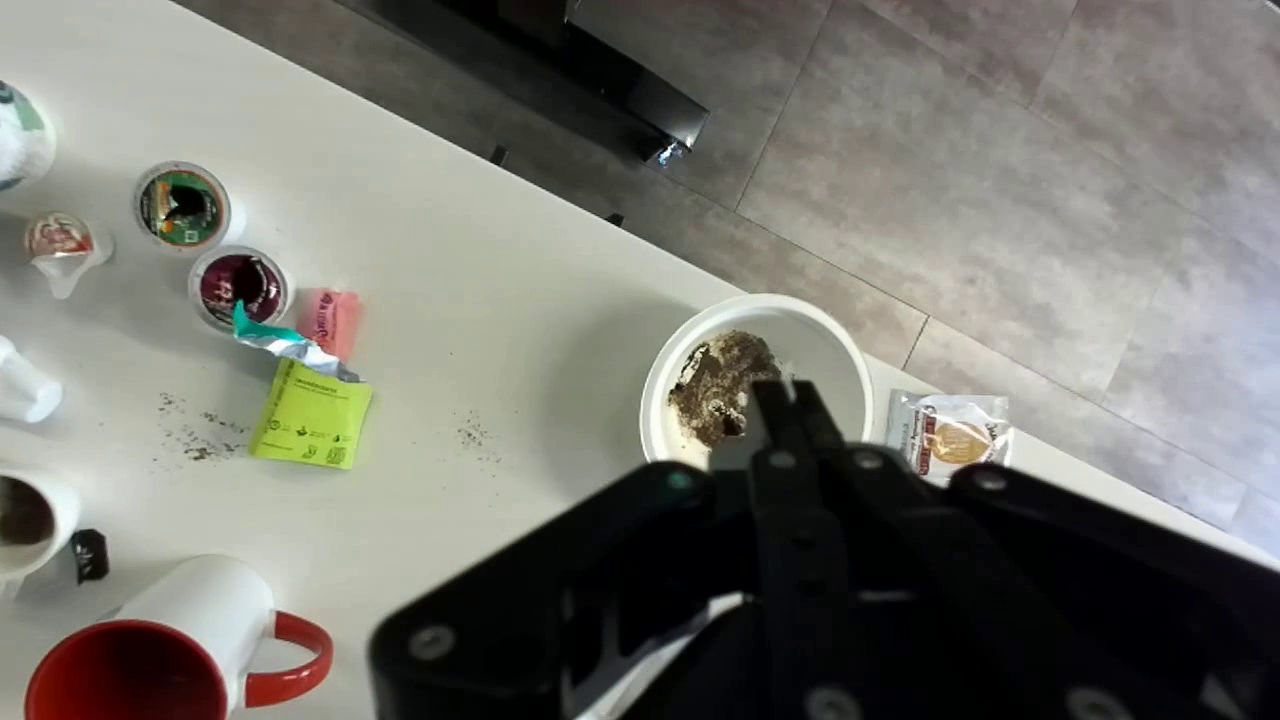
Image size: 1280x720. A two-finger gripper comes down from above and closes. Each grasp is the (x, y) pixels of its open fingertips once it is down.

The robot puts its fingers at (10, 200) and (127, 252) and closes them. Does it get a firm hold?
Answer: No

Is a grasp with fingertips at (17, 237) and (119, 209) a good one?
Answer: Yes

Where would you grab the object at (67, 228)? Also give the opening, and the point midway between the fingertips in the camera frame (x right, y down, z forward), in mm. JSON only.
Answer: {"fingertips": [[17, 212], [132, 280]], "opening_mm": 66, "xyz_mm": [-323, -65, 417]}

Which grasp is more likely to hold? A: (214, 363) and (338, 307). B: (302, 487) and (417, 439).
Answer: A

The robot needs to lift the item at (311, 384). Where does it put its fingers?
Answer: [[198, 337], [317, 266]]

